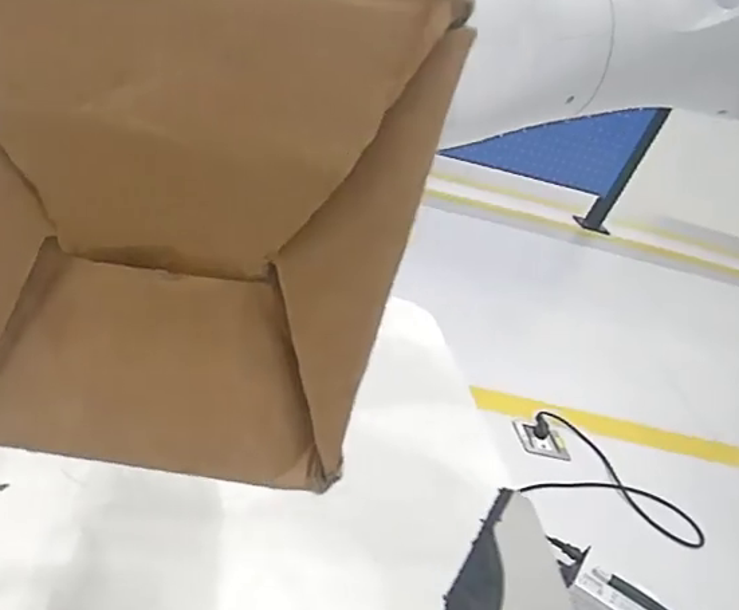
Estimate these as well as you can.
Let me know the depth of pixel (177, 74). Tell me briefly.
About 0.3 ft from the camera.
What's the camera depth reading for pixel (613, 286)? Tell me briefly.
Looks like 9.8 ft.
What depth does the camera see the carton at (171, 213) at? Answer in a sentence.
It's about 0.3 ft away.
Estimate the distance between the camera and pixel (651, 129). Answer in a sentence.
Its depth is about 11.2 ft.
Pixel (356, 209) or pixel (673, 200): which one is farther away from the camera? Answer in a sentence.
Pixel (673, 200) is farther.
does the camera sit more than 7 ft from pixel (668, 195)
yes
